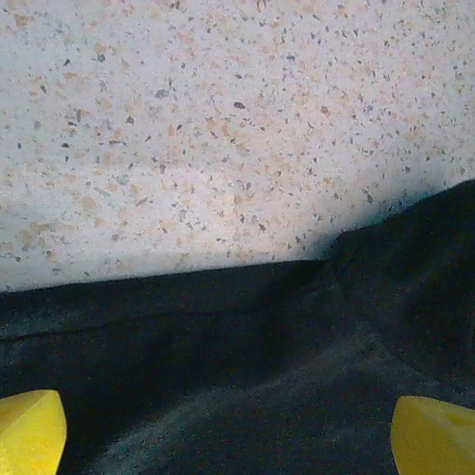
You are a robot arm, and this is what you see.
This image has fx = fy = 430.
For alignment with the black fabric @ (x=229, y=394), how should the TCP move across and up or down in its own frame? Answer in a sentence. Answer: You'd move 0.1cm right and 3.4cm down.
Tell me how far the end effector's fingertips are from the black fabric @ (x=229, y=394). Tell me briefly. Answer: About 5.3cm straight-line.
